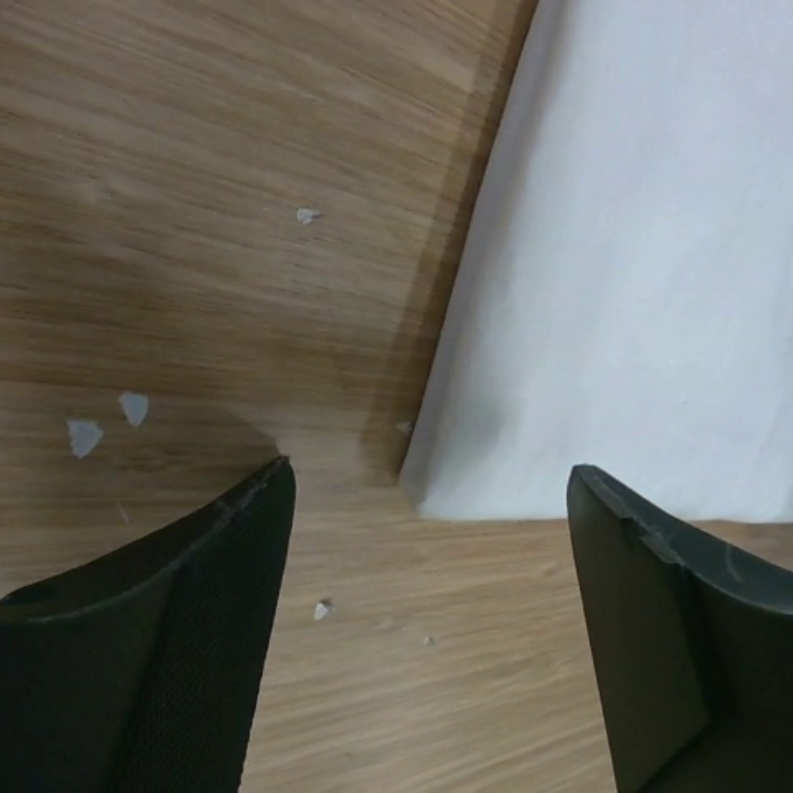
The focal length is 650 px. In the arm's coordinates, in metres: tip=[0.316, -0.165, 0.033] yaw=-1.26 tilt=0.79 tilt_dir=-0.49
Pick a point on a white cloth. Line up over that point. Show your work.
White cloth: pixel (724, 185)
Where the gripper would land: (382, 445)
Error right in the picture ≈ 0.100 m
Error up in the picture ≈ 0.062 m
Picture right, in the arm's axes = (cos(yaw), sin(yaw)) = (cos(-1.26), sin(-1.26)) = (0.306, -0.952)
Picture up, in the arm's axes = (-sin(yaw), cos(yaw)) = (0.952, 0.306)
Move = error right * picture right + error up * picture up = 0.100 * (0.306, -0.952) + 0.062 * (0.952, 0.306) = (0.090, -0.076) m
Goal = tip + move = (0.316, -0.165) + (0.090, -0.076) = (0.406, -0.241) m
Distance to move = sqrt(0.090^2 + (-0.076)^2) = 0.118 m
Lined up before moving (within 0.02 m)? 0.118 >= 0.02, so no
